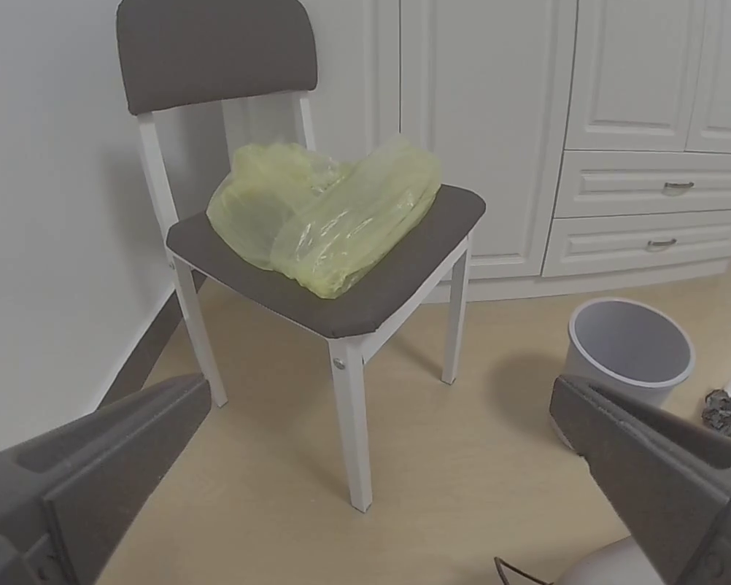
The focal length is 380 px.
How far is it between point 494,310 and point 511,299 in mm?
71

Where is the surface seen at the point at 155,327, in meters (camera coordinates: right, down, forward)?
(-0.515, 0.105, 0.883)

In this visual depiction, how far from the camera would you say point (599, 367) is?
0.531 metres

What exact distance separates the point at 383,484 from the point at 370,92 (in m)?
0.761

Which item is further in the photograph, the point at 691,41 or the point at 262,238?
the point at 691,41

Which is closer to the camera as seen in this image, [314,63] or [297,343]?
[314,63]

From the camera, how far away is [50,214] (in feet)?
1.720

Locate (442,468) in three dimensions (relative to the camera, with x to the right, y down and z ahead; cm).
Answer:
(13.5, 32.6, 67.7)

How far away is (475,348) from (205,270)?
675 mm

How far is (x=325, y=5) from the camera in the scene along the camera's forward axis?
0.607 metres

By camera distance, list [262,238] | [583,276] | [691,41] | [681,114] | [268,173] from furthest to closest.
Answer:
[583,276] → [681,114] → [691,41] → [268,173] → [262,238]

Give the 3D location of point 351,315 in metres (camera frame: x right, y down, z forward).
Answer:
(-0.013, 0.022, 0.362)

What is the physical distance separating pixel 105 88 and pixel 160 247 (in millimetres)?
414

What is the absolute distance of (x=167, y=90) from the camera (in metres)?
0.443

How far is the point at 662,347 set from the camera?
0.606 m

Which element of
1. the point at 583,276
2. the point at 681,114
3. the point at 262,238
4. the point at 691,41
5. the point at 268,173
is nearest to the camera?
the point at 262,238

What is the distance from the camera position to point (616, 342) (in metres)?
0.691

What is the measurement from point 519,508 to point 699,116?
1028 millimetres

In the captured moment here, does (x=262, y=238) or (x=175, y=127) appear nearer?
(x=262, y=238)

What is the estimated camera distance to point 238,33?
0.497m

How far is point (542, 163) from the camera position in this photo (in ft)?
2.652

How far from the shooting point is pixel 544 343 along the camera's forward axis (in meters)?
0.913

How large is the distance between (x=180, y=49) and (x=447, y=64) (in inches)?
20.70
